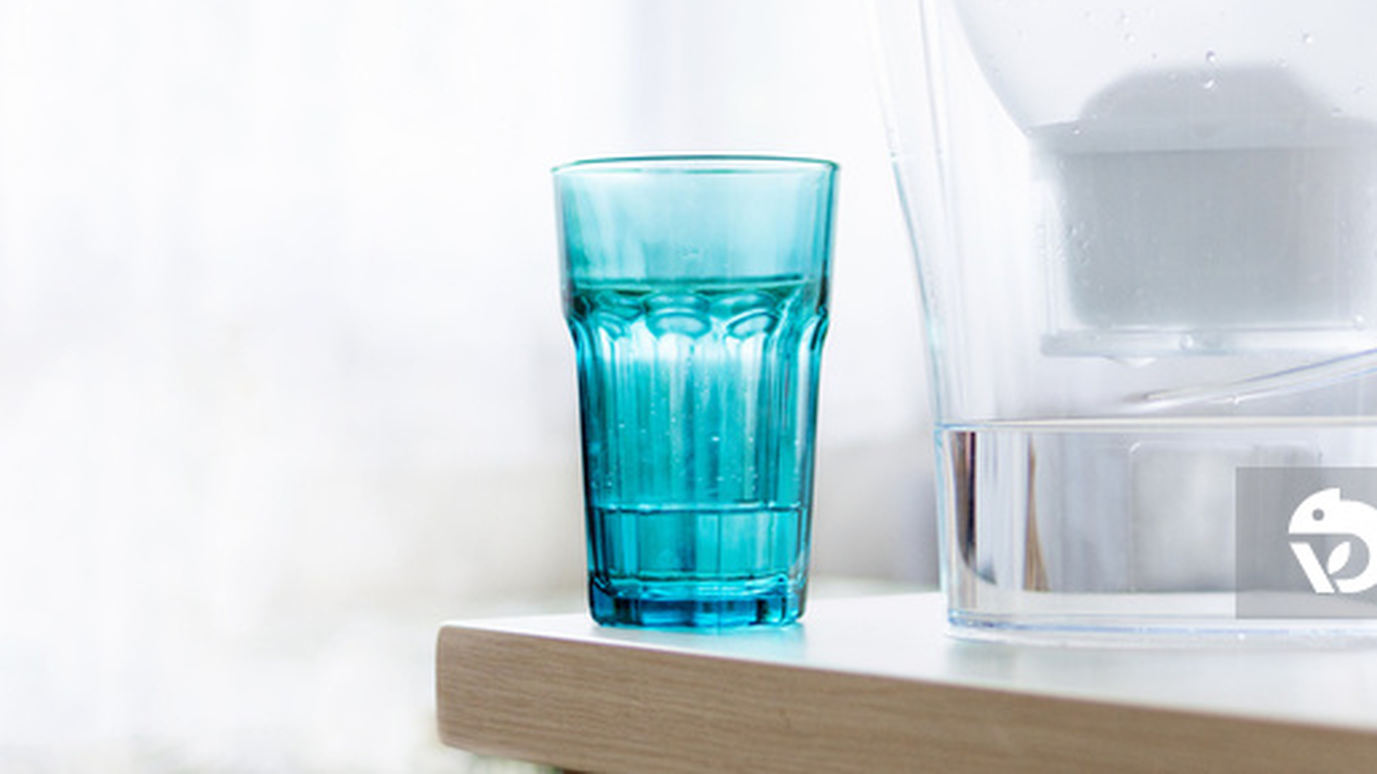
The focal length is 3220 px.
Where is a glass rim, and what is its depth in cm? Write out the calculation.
Location: (695, 164)
Edge pixels: (553, 169), (836, 164)
Span in pixels = √((836 − 553)² + (169 − 164)²) = 283 px
True span ≈ 8.1 cm
Depth = focal length × true span / span in pixels = 3220 × 8.1 / 283 = 92.2 cm
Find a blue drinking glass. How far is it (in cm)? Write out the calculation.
Location: (695, 380)
Edge pixels: (695, 156), (700, 625)
Span in pixels = √((700 − 695)² + (625 − 156)²) = 469 px
True span ≈ 13.4 cm
Depth = focal length × true span / span in pixels = 3220 × 13.4 / 469 = 92.0 cm
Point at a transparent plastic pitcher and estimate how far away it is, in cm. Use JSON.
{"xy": [1231, 121], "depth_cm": 89.2}
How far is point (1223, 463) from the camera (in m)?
0.865
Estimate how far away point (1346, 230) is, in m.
0.890
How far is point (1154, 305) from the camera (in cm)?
88.6
